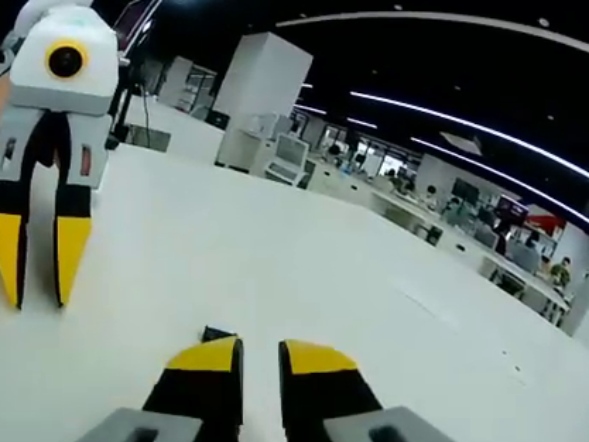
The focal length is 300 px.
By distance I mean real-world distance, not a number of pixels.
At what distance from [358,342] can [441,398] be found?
9.2cm

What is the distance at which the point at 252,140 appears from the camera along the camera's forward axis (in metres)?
4.533

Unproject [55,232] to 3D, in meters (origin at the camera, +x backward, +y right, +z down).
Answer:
(-0.135, -0.140, 0.008)

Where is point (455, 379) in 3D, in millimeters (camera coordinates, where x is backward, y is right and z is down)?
(-224, 156, 149)

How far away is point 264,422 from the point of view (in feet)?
0.418

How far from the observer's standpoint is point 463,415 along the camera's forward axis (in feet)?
0.576

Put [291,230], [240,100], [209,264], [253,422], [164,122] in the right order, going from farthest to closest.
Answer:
[240,100] > [164,122] > [291,230] > [209,264] > [253,422]

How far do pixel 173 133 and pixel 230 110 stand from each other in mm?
2799

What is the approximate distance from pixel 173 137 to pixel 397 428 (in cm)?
228.3

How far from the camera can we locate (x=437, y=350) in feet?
0.879

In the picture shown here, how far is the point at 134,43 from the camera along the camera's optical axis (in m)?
0.596

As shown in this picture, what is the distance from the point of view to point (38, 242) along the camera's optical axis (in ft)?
0.554

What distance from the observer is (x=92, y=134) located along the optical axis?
152 millimetres

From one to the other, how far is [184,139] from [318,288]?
6.865 ft

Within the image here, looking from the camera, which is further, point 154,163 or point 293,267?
point 154,163

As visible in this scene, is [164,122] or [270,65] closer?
[164,122]

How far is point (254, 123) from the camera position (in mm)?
4572
